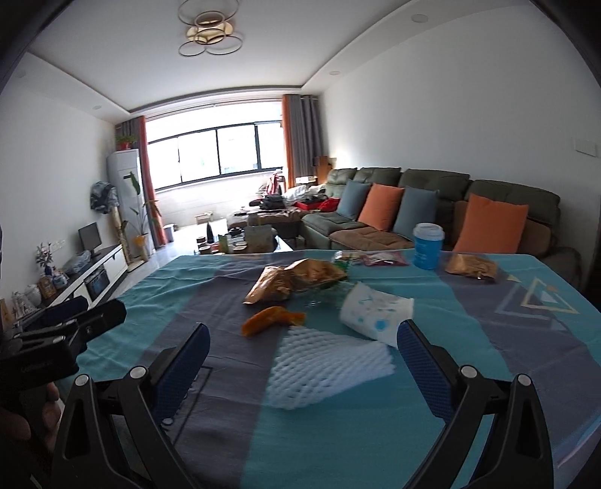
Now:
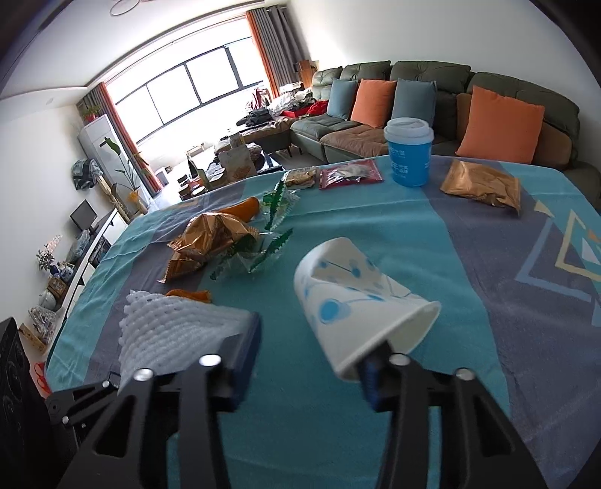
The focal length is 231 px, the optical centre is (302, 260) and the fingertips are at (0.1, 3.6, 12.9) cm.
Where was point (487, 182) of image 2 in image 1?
[476, 265]
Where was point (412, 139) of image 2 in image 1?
[431, 237]
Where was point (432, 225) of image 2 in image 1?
[443, 288]
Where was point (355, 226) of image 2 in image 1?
[397, 287]
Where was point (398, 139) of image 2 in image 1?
[423, 236]
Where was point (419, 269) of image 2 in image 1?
[438, 307]
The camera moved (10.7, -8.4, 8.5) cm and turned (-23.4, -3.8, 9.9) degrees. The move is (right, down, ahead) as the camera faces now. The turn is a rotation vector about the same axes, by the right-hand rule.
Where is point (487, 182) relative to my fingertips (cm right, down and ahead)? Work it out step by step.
Same point in image 1: (476, 265)
Lens distortion: too large to triangulate
Estimated depth ~ 19.3 cm
Right of the camera ~ 21.6 cm
Down from the camera ~ -9.1 cm
From the fingertips = (right, down, depth) - fingertips = (21.6, -9.1, 19.3) - (0.1, 3.6, 12.9) = (21.5, -12.7, 6.4) cm
If I closed now, would that point be between the fingertips? no
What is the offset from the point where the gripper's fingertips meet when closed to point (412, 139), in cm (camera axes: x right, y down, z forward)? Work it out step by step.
Same point in image 1: (431, 237)
Lens distortion: too large to triangulate
Estimated depth ~ 20.0 cm
Right of the camera ~ 11.7 cm
Down from the camera ~ -12.8 cm
From the fingertips = (right, down, depth) - fingertips = (11.7, -12.8, 20.0) - (0.1, 3.6, 12.9) = (11.6, -16.4, 7.1) cm
If I closed now, would that point be between the fingertips? no
